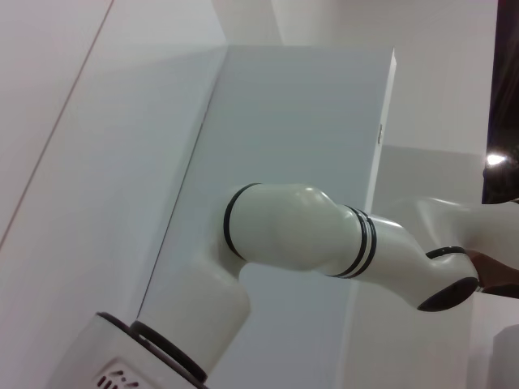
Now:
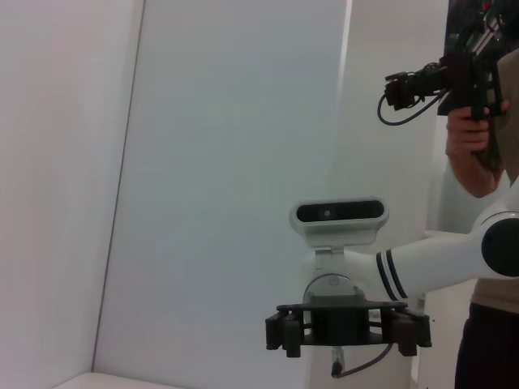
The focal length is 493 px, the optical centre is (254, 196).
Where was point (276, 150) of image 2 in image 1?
[297, 287]
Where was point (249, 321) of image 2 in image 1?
out of view
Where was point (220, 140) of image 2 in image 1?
[244, 272]
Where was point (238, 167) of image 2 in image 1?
[258, 300]
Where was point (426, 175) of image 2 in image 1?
[466, 348]
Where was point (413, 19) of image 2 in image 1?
[451, 192]
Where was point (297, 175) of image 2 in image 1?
[316, 315]
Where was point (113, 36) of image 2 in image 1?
[161, 170]
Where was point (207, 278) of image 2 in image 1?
out of view
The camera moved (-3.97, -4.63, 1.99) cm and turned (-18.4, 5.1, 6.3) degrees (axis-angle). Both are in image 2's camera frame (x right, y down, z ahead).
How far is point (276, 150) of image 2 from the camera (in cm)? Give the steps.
In image 1: (297, 287)
Lens distortion: small
With the camera's turn undone = (297, 287) rotated by (18.4, -5.1, -6.3) degrees = (253, 125)
Disparity in y = 125 - 150 = -25 px
Pixels from centre = 125 - 196 = -71 px
Depth = (focal length * move down - pixels from centre * move ahead) / disparity = (493 * (-4.63) - (-71) * 1.99) / (-25) = (-2282.59 - (-141.29)) / (-25) = -2141.3 / (-25) = 85.7 cm
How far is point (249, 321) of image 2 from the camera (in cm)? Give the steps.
In image 1: out of view, so can't triangulate
Depth ≈ 83.7 cm
